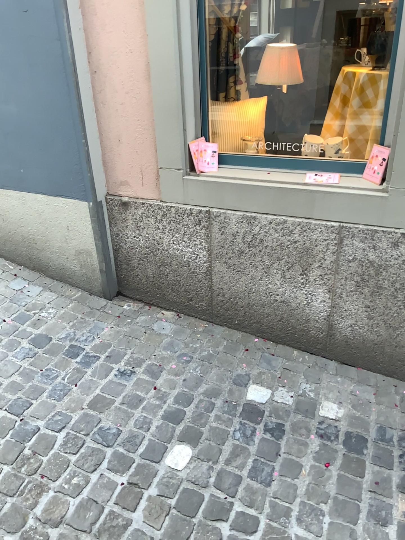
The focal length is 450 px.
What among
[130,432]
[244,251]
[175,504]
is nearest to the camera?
[175,504]

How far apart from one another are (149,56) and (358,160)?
105 centimetres

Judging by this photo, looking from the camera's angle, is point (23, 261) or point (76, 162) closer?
point (76, 162)

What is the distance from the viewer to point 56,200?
247cm

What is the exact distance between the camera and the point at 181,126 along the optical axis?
208cm

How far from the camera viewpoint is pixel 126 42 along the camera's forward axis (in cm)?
200

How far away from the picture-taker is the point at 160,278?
98.7 inches

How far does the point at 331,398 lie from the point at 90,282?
1.48 metres

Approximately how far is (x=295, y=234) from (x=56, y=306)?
1388 mm

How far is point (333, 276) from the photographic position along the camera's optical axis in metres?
2.07

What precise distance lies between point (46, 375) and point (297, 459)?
3.84 ft

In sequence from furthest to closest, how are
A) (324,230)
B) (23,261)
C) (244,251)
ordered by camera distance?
(23,261) → (244,251) → (324,230)

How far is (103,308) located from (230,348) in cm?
77

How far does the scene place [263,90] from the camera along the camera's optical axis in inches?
93.1

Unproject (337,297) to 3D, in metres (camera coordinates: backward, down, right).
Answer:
(-2.11, 0.16, 0.64)

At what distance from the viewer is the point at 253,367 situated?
7.20ft

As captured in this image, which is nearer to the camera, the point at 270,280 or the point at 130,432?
the point at 130,432

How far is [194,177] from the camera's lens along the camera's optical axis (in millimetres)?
2166

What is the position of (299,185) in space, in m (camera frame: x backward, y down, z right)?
(-2.00, -0.35, 0.44)

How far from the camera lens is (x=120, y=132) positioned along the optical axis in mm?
2230

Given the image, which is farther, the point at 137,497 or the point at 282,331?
the point at 282,331

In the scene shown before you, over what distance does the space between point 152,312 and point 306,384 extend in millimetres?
938

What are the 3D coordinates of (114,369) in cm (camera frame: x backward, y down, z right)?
(-215, 50, -42)
